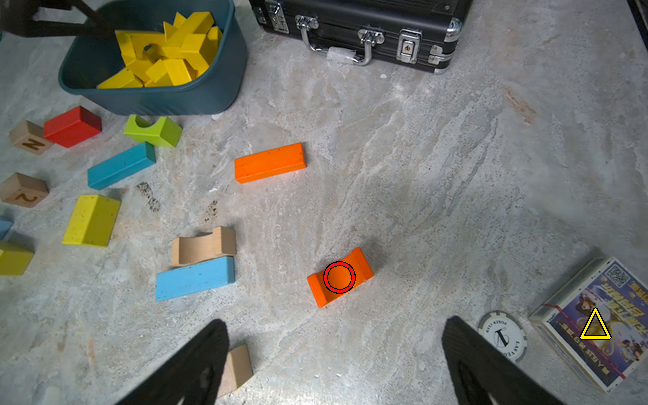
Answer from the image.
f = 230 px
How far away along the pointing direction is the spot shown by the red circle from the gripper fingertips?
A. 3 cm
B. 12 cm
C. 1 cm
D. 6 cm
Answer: B
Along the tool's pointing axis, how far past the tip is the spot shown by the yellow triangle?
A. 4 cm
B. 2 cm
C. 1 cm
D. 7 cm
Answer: D
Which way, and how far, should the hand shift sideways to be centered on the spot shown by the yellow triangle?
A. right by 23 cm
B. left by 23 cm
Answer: A
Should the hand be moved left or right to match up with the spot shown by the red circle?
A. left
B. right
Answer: B
